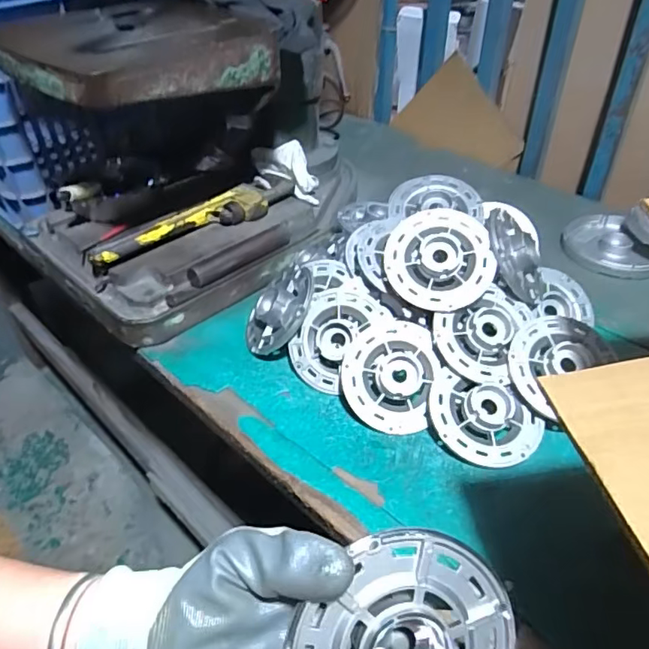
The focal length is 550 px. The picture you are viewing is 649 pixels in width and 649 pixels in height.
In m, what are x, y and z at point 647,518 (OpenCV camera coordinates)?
(0.141, 0.085, 0.240)

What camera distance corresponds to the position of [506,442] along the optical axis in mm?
526

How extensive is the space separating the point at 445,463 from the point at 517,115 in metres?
0.721

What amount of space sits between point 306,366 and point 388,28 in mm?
784

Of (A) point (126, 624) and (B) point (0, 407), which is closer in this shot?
(A) point (126, 624)

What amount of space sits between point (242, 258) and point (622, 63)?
24.92 inches

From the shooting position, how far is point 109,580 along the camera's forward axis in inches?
11.89

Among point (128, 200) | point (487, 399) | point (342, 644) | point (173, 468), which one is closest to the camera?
point (342, 644)

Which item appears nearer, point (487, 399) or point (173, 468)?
point (487, 399)

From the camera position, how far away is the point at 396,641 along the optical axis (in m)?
0.286

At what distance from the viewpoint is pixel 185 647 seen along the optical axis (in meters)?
0.260

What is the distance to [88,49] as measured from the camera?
1.831 feet

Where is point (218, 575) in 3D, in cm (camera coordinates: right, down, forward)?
(-5.0, 11.9, 26.0)

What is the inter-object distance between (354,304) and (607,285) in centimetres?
40.9

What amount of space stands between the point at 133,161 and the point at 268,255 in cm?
28.0

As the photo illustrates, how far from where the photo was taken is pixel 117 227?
0.730m

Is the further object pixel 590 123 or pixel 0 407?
pixel 0 407

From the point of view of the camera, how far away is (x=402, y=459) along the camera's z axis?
1.696ft

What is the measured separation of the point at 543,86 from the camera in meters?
0.929

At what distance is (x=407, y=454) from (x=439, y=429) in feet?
0.127

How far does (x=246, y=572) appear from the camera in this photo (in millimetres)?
261

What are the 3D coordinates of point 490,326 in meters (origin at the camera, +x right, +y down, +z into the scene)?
(0.168, 0.002, 0.557)

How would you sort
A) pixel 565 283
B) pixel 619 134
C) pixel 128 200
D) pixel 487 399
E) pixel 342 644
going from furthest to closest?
pixel 619 134 > pixel 128 200 > pixel 565 283 > pixel 487 399 > pixel 342 644
